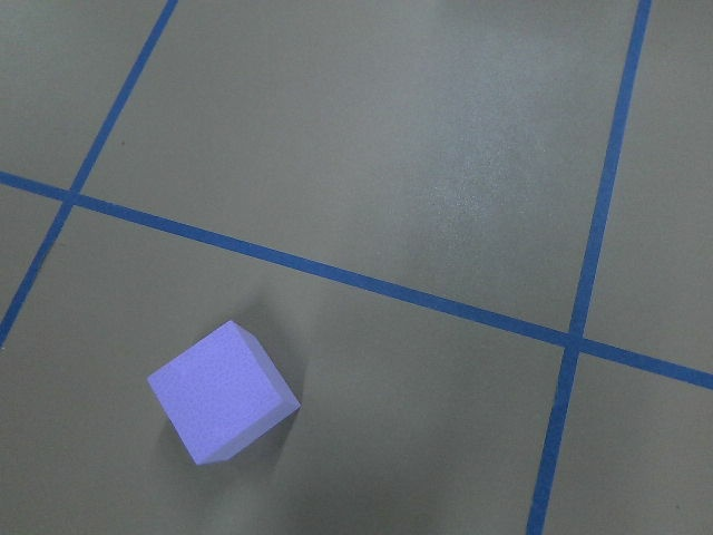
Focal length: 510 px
how far is the purple block at (222,394) from the point at (136,260) in real life
Round it. roughly 15 centimetres
Which lies at a shorter distance from the camera: the point at (138,144) or the purple block at (222,394)? the purple block at (222,394)
Estimate how far from the lens the point at (136,260) is. Round it. roughly 40 centimetres
What distance separates the point at (96,252) from the camera? Round it. roughly 40 centimetres
Distance of the point at (492,107) from the lens? Round it. roughly 41 centimetres
The point at (107,206) nearer to the lens than the point at (143,440)? no
So how far is the point at (143,440) from the point at (51,164)? Round it. roughly 24 centimetres
Where along the depth axis is the point at (51,164), counting from the camera? Round it. roughly 43 centimetres
